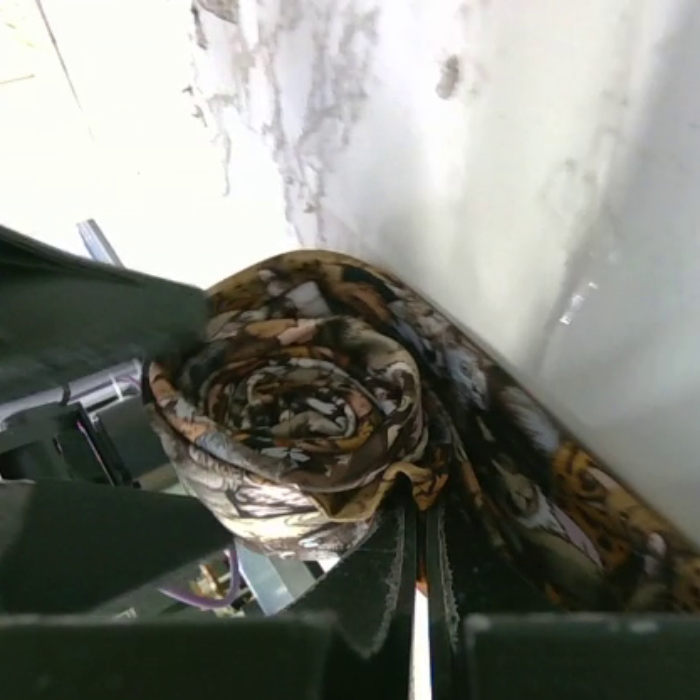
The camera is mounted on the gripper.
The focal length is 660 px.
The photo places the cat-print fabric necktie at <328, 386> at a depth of 127 mm.
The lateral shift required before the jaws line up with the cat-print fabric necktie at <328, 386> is 19 mm to the left.
